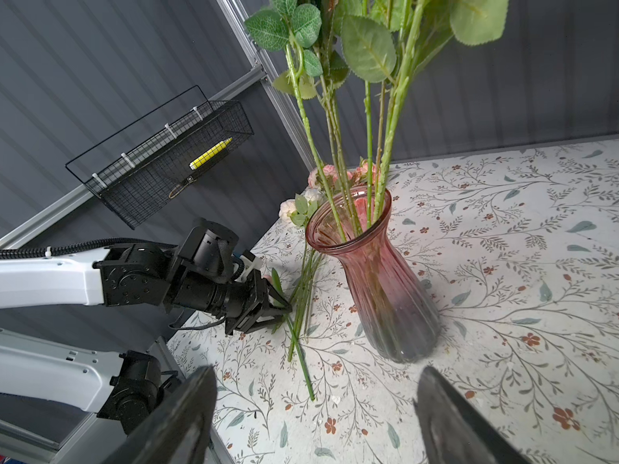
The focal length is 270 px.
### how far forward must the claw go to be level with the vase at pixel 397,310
Around 0.173 meters.

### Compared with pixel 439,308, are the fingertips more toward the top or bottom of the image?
Bottom.

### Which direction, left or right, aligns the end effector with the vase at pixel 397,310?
Right.

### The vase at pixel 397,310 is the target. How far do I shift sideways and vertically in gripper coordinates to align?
0.097 meters right; 0.130 meters down.

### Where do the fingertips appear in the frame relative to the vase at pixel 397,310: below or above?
Below.

